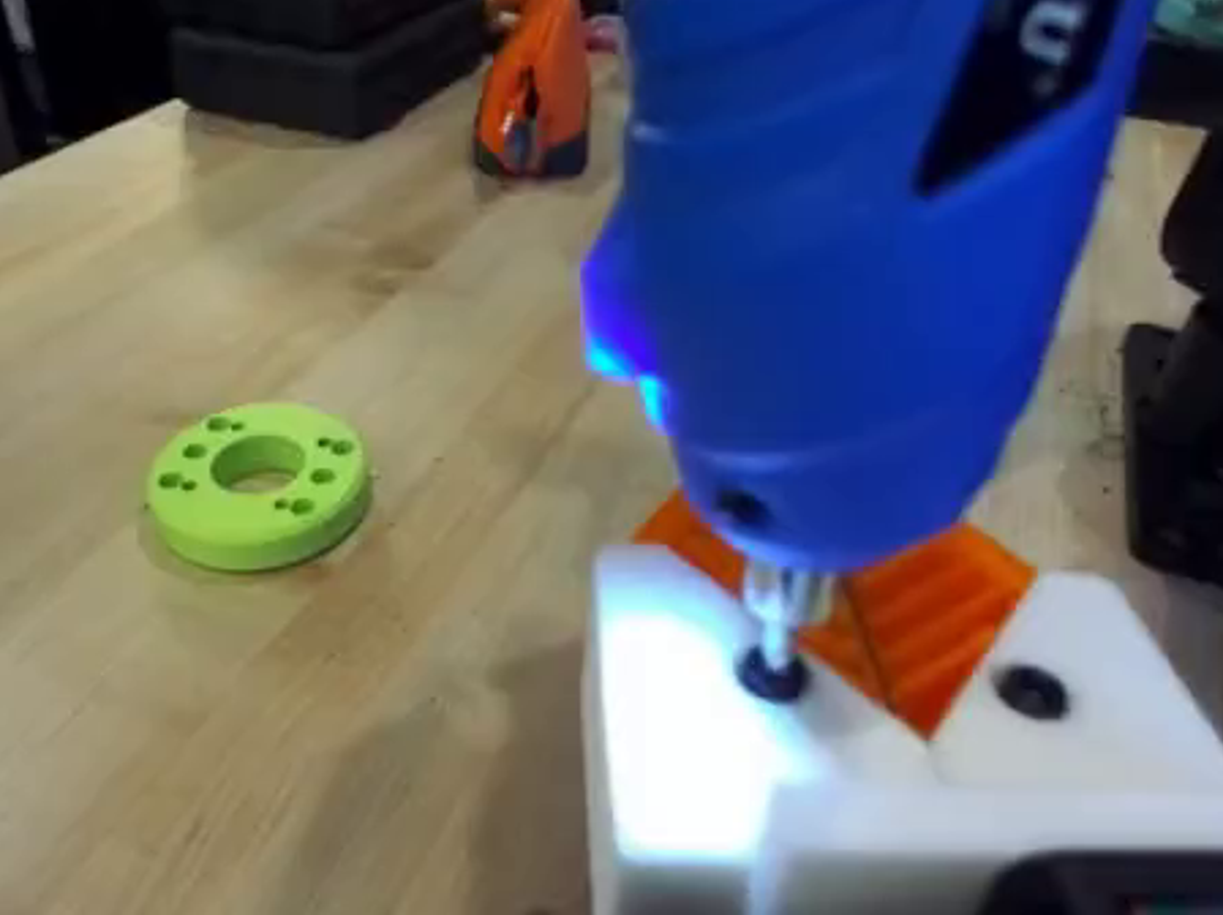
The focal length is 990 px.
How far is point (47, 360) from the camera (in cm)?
49.6
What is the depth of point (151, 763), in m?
0.319
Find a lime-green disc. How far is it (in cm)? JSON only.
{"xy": [235, 524], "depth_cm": 38.0}
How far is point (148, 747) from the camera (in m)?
0.324
